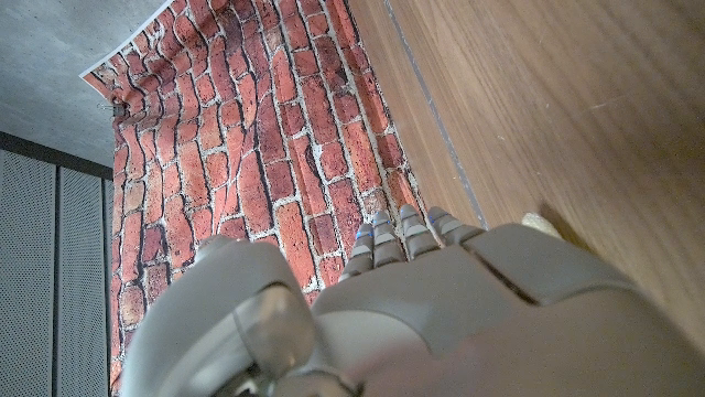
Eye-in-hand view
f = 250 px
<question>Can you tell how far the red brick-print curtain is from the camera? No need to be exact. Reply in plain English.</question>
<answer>I'd say 0.63 metres.</answer>
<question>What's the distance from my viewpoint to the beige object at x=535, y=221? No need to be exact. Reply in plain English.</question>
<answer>That's 0.17 metres.</answer>
